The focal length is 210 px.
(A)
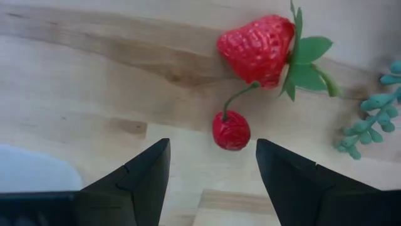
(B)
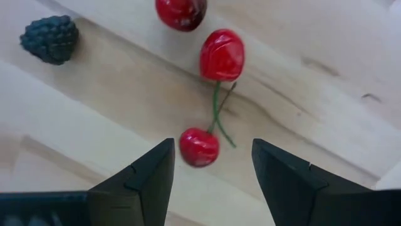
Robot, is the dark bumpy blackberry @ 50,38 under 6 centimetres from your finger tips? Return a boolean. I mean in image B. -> False
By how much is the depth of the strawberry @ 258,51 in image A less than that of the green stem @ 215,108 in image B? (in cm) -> 4.4
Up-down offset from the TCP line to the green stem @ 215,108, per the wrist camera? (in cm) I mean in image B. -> up 1.4
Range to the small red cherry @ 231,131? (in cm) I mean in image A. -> 10.8
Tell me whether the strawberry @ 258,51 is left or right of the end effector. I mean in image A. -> right
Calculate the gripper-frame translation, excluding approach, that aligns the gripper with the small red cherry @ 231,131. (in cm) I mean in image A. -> right 0.6 / up 0.9
